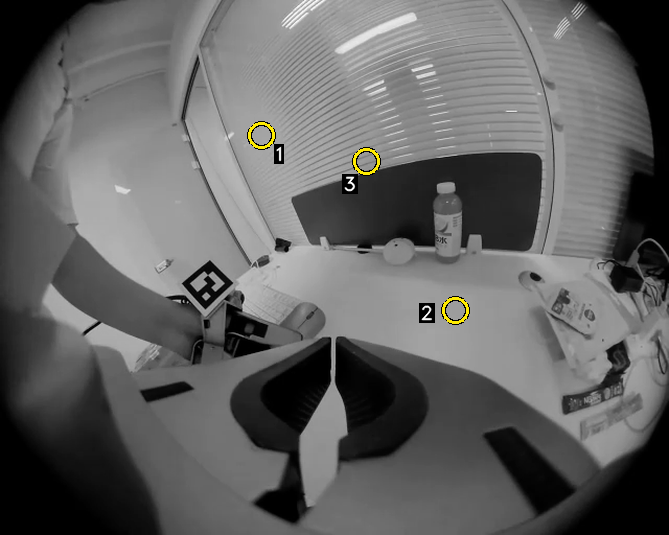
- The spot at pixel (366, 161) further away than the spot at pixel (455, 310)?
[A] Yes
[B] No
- A
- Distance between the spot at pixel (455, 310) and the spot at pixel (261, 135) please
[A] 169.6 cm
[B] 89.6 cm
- B
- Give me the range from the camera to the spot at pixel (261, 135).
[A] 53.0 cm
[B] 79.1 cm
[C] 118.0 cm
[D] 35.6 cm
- A
